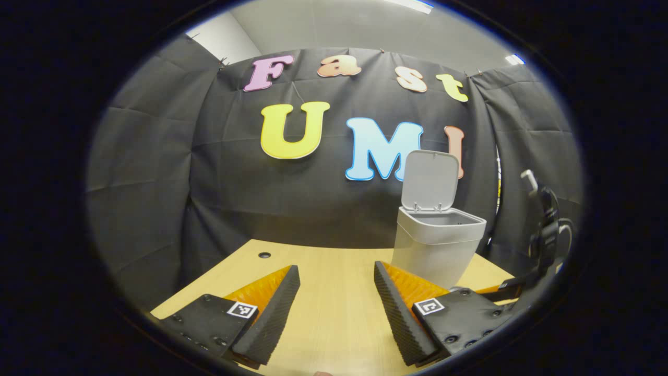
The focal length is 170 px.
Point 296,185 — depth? about 77.3 centimeters
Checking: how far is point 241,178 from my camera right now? about 77.0 centimeters
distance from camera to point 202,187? about 76.8 centimeters
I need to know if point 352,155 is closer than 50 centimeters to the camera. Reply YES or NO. NO
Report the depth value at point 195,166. about 75.4 centimeters
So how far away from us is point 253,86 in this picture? about 75.0 centimeters
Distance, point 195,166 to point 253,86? about 66.4 centimeters
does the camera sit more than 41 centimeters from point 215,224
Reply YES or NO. YES
